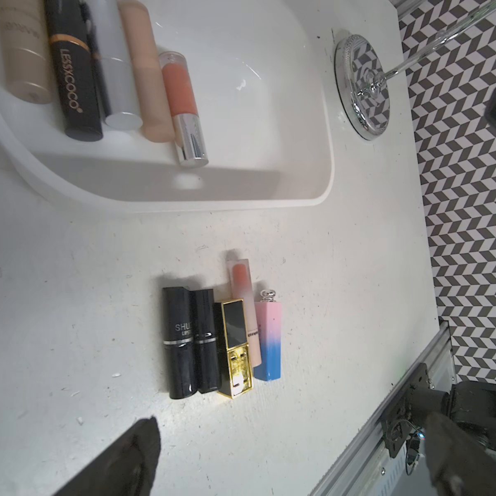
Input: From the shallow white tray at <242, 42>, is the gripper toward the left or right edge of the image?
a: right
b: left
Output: a
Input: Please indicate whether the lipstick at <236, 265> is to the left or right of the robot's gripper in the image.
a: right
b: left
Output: b
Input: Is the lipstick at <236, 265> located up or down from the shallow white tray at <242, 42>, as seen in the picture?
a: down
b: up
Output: a
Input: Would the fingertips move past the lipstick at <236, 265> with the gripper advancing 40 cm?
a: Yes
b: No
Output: a
